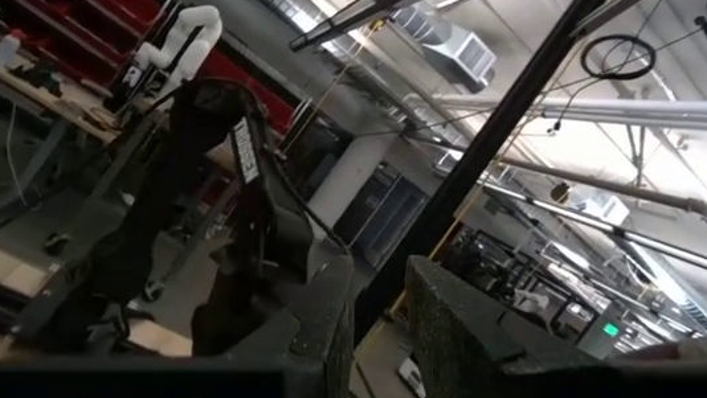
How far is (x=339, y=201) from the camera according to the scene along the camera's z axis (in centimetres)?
524.1

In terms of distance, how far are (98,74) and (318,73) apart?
228.9 cm

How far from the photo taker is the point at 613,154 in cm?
356.5

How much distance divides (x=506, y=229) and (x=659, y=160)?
177.2cm

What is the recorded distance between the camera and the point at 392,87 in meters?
4.984

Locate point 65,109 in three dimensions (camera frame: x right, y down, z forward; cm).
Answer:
(-169.7, -53.1, 248.5)

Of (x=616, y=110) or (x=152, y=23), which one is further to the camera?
(x=152, y=23)

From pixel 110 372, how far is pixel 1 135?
14.766ft

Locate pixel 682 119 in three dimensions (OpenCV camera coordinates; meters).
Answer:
(1.863, -0.450, 2.436)

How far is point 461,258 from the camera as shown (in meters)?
4.511

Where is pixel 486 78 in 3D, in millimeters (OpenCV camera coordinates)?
(1166, -1057, 3784)

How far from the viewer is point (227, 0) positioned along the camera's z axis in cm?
475.5

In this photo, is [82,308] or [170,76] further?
[170,76]

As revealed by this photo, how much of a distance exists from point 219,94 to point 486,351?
0.548 meters

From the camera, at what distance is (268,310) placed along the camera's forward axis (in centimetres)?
38.2

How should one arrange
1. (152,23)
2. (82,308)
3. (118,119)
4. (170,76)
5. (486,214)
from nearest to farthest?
1. (82,308)
2. (170,76)
3. (118,119)
4. (152,23)
5. (486,214)

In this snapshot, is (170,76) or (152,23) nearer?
(170,76)

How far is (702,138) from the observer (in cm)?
284.9

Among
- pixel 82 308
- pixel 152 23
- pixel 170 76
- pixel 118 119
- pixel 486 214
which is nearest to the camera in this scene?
pixel 82 308

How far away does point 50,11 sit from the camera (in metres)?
3.739

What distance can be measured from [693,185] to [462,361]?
410.4 centimetres

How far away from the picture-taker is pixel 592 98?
3.028m

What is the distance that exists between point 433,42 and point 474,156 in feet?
10.926
